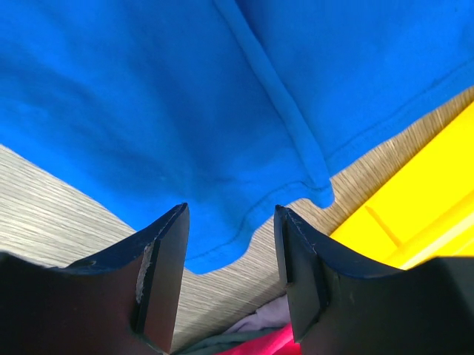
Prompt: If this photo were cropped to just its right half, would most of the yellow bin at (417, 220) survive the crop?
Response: yes

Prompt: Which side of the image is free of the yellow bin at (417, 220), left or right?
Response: left

